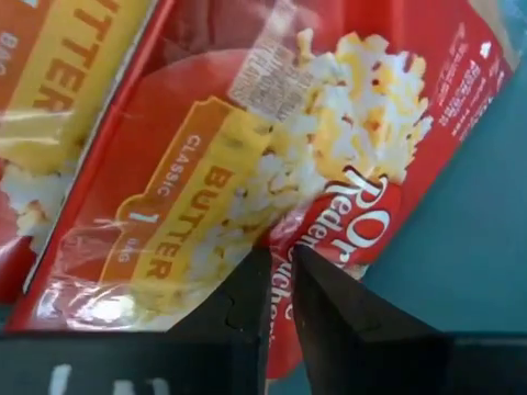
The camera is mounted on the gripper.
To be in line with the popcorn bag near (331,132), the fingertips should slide 1.2 centimeters right.
